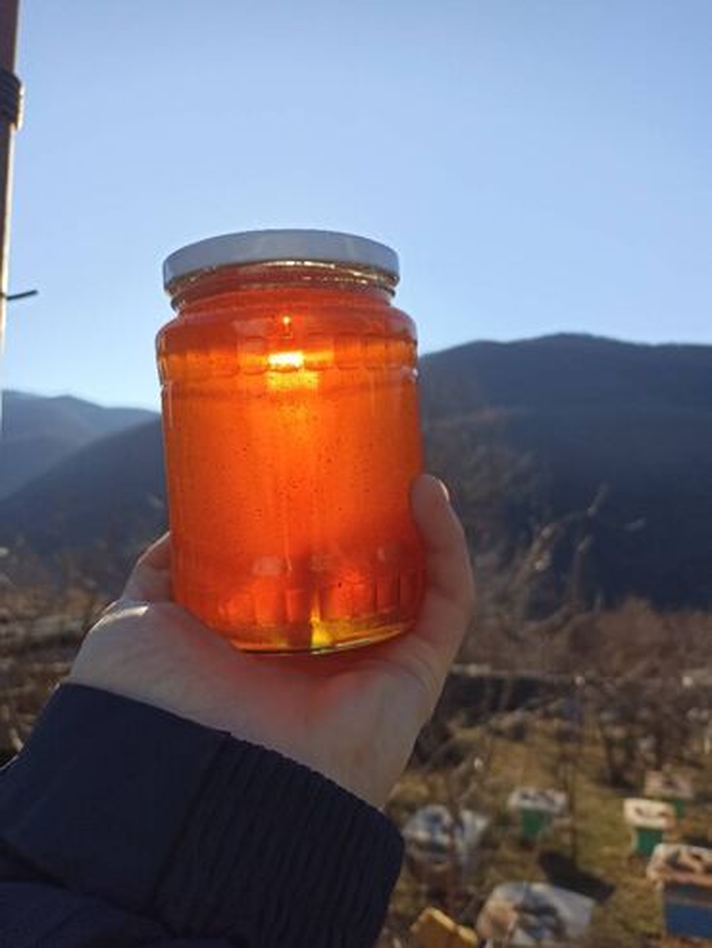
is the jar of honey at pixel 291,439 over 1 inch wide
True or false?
True.
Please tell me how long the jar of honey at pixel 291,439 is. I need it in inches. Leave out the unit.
5.9
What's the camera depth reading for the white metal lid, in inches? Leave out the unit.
19.6
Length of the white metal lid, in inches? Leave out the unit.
3.2
